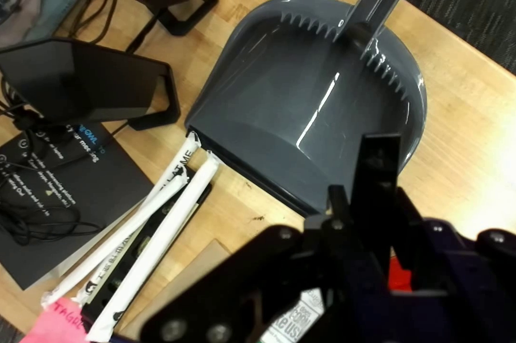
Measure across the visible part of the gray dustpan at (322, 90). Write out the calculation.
Actual size ~ 20.6 cm
Opposite edges: (232, 32), (414, 149)
Size in pixels = sqrt((414 - 232)**2 + (149 - 32)**2) = 216 px
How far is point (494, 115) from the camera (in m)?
0.380
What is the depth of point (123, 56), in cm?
31.1
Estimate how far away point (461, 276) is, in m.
0.092
